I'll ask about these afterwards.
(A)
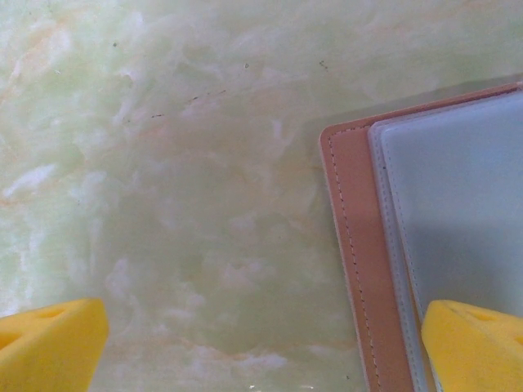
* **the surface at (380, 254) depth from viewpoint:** 10.5 centimetres
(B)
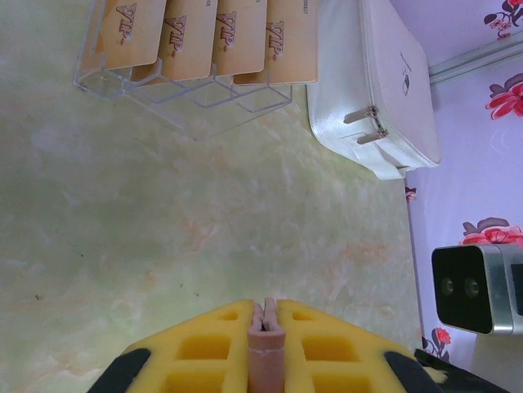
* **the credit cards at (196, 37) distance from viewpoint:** 20.6 centimetres
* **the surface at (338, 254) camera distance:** 41.8 centimetres
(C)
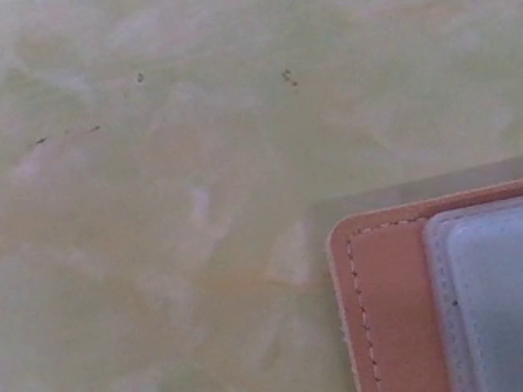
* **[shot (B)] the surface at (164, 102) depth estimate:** 25.1 centimetres
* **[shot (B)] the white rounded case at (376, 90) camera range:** 35.7 centimetres
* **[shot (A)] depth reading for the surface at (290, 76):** 11.9 centimetres
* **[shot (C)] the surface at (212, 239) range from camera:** 11.8 centimetres
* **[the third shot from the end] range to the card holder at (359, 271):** 10.6 centimetres
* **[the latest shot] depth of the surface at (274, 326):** 11.4 centimetres
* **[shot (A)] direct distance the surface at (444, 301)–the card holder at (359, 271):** 2.7 centimetres
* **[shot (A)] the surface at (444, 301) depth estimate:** 8.6 centimetres
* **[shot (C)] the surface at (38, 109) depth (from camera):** 12.9 centimetres
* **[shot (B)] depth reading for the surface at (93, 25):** 21.9 centimetres
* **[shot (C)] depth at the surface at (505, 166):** 11.4 centimetres
